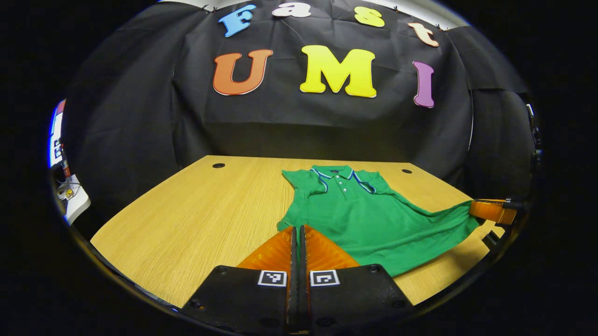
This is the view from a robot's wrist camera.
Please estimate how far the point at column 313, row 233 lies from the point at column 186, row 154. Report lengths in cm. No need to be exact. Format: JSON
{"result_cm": 82}
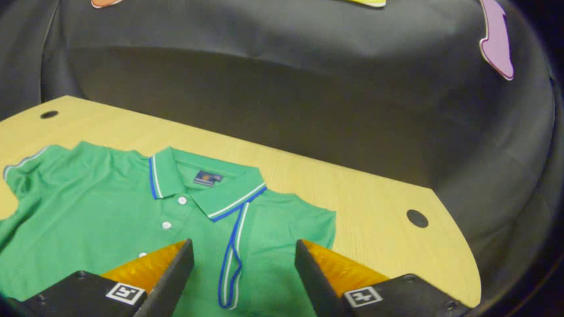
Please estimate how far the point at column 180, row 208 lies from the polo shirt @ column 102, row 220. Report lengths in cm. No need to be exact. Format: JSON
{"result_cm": 9}
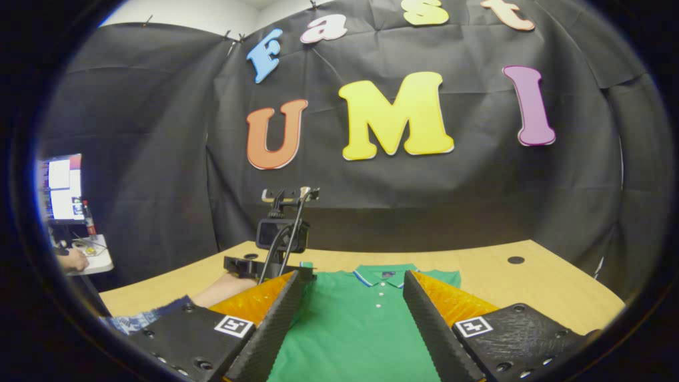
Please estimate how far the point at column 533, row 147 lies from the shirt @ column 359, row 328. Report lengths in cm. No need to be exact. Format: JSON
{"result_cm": 72}
